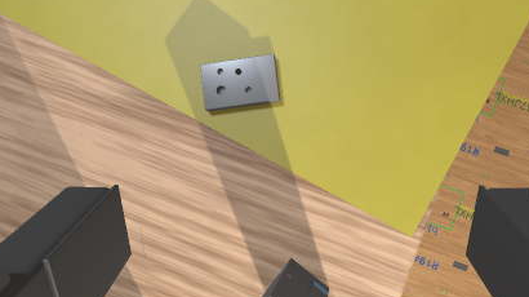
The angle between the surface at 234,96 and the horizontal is 0°.
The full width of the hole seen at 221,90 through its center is 0.8cm.
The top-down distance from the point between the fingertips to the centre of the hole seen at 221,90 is 11.4cm.
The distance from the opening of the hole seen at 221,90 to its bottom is 0.5cm.
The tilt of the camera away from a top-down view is 11°.
